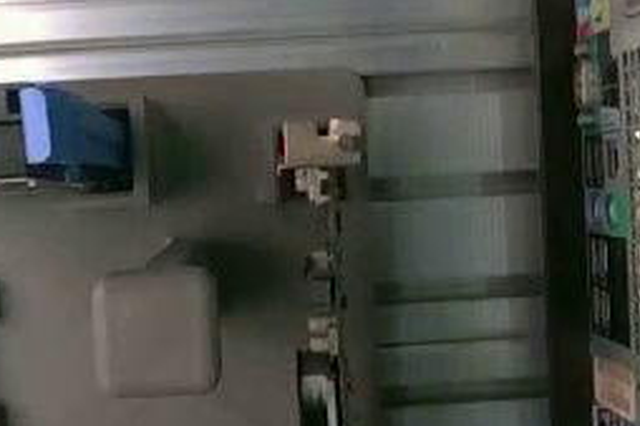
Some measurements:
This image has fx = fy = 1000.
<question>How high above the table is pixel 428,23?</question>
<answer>~0.0 inches</answer>
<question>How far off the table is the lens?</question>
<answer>~14.9 inches</answer>
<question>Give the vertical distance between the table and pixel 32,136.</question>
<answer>~6.5 inches</answer>
